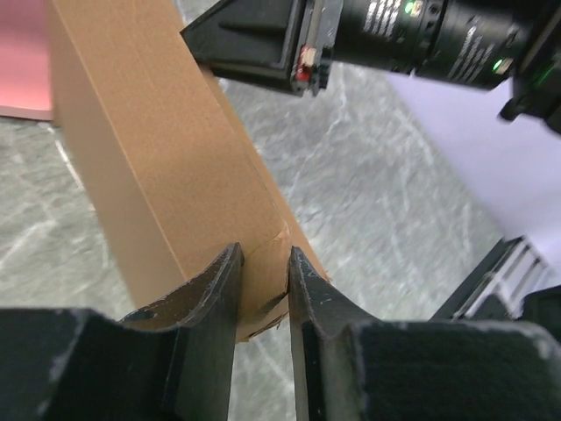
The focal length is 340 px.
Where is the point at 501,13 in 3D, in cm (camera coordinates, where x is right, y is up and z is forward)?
(12.2, 10.9, 18.6)

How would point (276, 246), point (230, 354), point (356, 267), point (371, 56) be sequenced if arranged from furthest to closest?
point (356, 267), point (371, 56), point (276, 246), point (230, 354)

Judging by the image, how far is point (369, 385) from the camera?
0.03 meters

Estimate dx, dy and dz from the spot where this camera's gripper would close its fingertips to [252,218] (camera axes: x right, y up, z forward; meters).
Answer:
(-0.006, 0.015, -0.002)

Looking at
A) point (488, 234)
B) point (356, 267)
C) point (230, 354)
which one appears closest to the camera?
point (230, 354)

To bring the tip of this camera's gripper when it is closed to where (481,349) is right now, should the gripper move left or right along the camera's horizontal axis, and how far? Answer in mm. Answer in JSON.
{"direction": "right", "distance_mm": 25}

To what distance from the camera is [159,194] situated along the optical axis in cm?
15.5

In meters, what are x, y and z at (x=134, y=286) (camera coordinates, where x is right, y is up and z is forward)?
(-0.119, -0.060, 0.280)

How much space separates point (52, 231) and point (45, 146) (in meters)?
0.09

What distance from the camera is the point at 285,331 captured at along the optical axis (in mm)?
368

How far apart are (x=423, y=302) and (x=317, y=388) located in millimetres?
469

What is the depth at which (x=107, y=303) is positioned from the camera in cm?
30.6

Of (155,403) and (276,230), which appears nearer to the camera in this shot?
(155,403)

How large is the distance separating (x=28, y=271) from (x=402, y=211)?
48.0 centimetres

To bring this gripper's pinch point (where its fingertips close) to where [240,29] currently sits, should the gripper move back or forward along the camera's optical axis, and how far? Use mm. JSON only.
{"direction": "forward", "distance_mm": 54}

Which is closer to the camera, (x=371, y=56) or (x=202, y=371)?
(x=202, y=371)

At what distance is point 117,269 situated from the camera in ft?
1.05

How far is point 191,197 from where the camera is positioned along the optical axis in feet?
0.50

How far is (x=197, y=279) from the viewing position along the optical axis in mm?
102

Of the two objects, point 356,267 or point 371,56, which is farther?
point 356,267

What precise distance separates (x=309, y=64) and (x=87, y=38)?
0.12 meters

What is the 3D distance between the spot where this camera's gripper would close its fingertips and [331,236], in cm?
31.3

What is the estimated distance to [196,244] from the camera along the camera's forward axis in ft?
0.49

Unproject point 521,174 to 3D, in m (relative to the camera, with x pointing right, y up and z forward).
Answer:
(0.438, 0.070, 0.612)

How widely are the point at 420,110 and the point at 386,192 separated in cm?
25.9

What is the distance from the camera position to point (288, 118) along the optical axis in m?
0.52

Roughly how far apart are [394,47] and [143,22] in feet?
0.46
